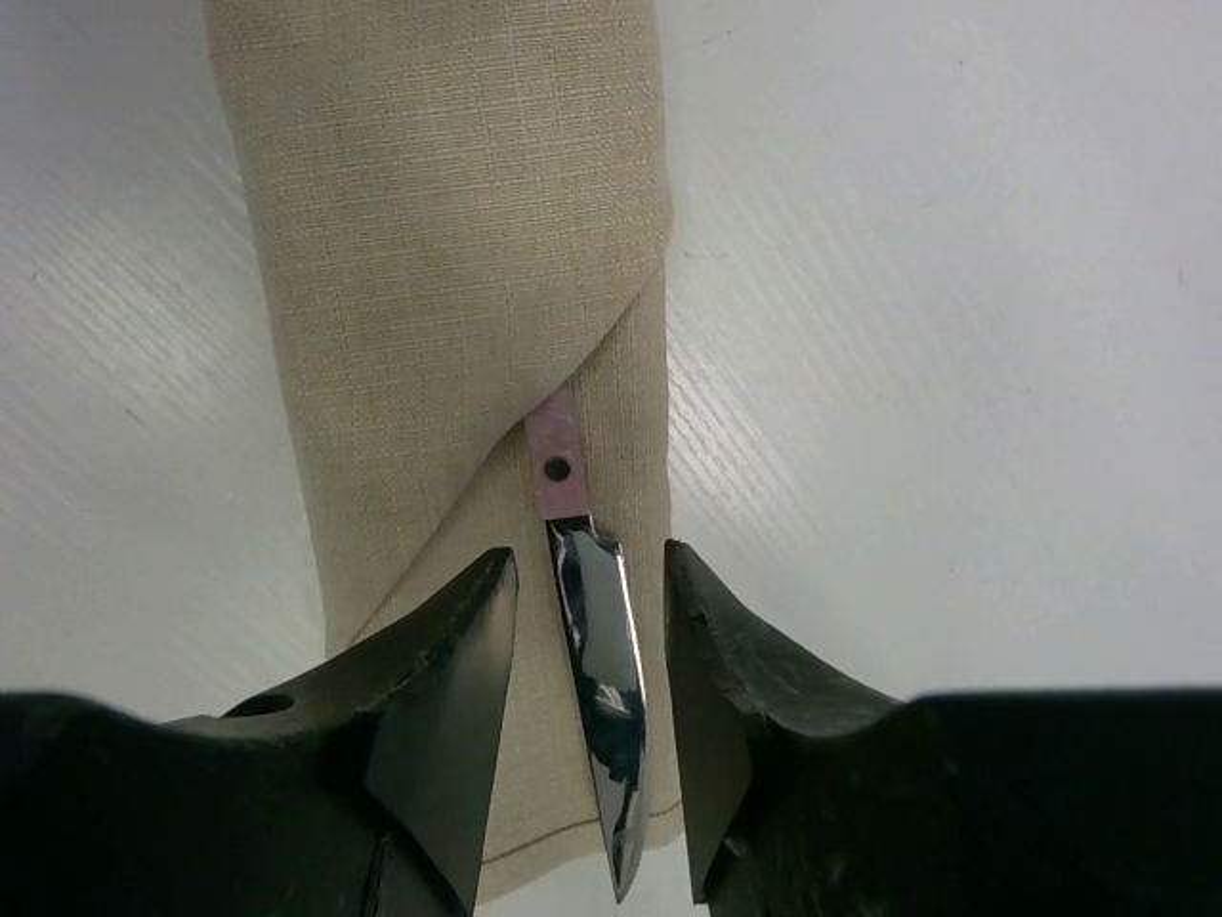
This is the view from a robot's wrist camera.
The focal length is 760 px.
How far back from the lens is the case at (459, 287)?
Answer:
15.8 centimeters
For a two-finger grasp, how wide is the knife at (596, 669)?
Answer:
1.8 centimeters
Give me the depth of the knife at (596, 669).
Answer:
19.5 centimeters
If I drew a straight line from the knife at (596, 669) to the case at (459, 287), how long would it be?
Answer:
10.2 centimeters
